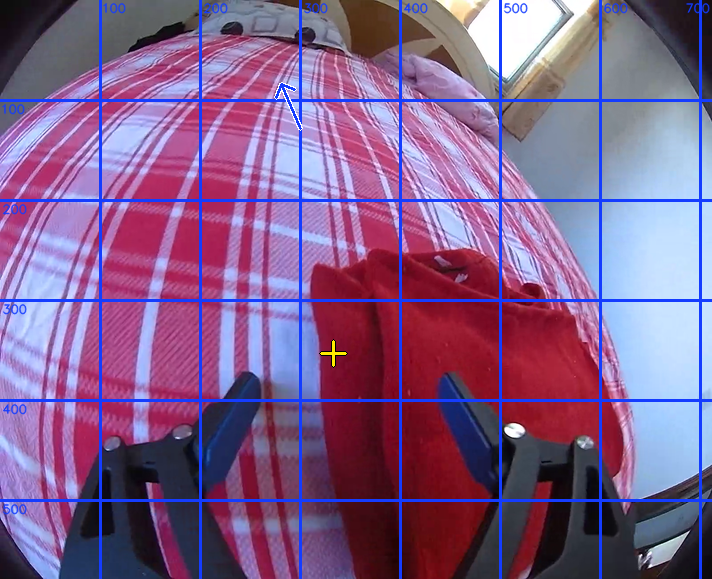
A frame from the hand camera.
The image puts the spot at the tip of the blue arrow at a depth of 33.2 centimetres.
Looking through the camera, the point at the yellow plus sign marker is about 12.3 centimetres away.
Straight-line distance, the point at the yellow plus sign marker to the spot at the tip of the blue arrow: 44.9 centimetres.
